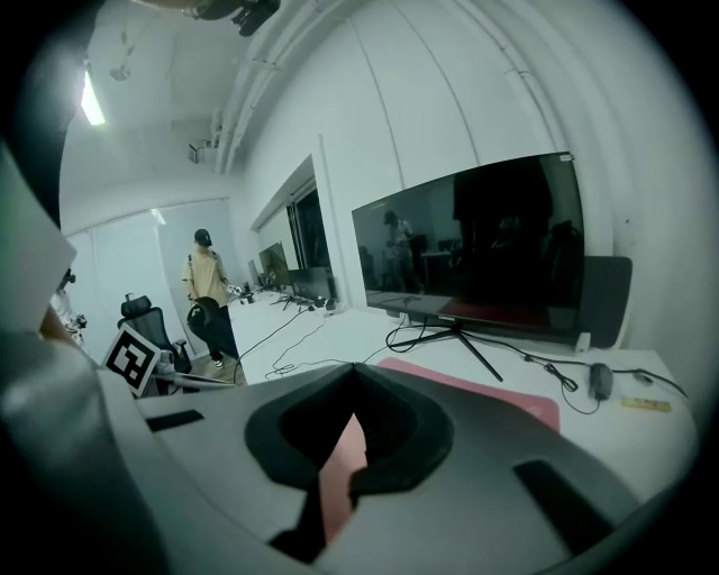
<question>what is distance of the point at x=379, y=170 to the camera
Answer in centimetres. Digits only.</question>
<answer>69.1</answer>
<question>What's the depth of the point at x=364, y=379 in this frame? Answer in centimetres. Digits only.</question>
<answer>9.4</answer>
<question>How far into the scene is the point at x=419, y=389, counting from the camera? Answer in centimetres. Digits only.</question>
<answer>7.0</answer>
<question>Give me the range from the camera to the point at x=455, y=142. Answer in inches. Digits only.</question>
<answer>17.4</answer>
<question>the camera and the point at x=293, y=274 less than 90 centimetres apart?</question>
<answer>nope</answer>
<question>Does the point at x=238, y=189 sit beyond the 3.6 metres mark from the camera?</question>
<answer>nope</answer>
